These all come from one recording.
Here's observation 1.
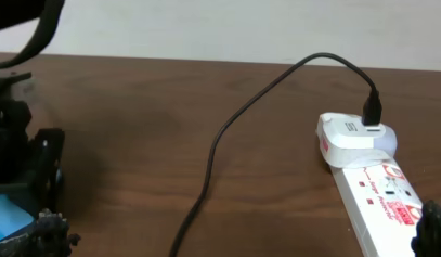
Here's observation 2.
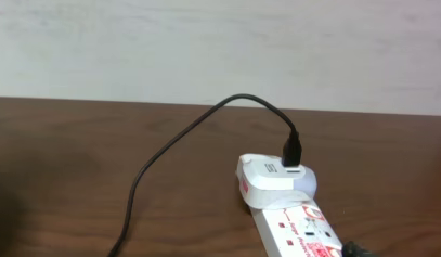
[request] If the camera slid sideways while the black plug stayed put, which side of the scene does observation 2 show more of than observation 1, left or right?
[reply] Right
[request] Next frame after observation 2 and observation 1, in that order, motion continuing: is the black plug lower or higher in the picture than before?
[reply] Higher
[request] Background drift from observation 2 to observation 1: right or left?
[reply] Right
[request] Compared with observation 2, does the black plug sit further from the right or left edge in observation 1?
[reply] Left
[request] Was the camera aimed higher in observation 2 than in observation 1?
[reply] Yes
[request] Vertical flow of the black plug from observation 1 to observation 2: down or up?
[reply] Down
